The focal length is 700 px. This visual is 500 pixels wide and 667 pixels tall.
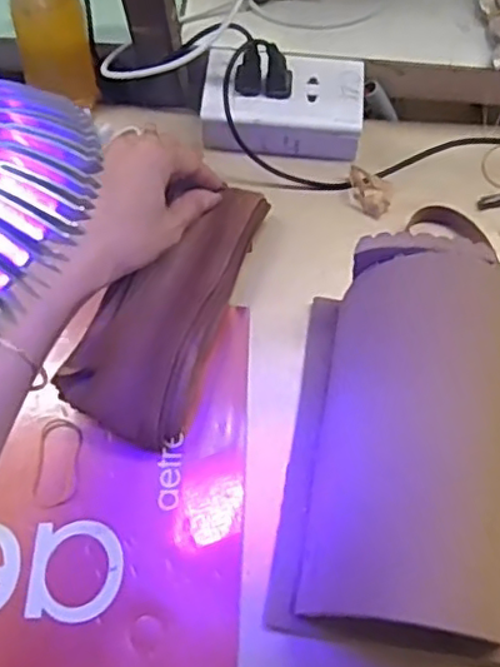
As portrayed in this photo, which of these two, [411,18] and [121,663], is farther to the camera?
[411,18]

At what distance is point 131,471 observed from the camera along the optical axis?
1.489 ft

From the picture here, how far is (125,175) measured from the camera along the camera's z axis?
0.406 meters

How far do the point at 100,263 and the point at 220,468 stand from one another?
5.95 inches

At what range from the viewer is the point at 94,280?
39.3 centimetres

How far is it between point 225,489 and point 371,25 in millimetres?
375

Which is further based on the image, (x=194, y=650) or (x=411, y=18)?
(x=411, y=18)

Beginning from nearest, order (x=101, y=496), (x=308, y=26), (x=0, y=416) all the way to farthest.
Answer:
1. (x=0, y=416)
2. (x=101, y=496)
3. (x=308, y=26)

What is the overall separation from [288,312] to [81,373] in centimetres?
14.5

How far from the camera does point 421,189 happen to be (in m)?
0.524

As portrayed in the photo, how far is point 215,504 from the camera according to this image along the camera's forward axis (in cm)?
44.5

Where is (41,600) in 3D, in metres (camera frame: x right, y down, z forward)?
(-0.119, 0.153, 0.429)

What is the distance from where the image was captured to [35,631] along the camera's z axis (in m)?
0.422

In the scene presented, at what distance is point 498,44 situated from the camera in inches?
20.57

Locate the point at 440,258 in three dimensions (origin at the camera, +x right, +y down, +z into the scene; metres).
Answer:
(0.106, -0.042, 0.381)

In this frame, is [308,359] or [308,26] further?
[308,26]

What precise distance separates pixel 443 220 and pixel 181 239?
0.626ft

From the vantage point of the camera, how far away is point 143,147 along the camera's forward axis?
1.359 ft

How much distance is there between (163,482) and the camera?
451 mm

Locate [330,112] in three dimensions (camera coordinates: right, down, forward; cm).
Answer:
(6.1, -16.7, 51.5)

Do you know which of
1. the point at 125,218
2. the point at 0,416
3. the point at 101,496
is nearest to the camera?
the point at 0,416

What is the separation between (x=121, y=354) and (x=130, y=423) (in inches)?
1.64

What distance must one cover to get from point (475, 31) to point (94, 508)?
0.451 metres
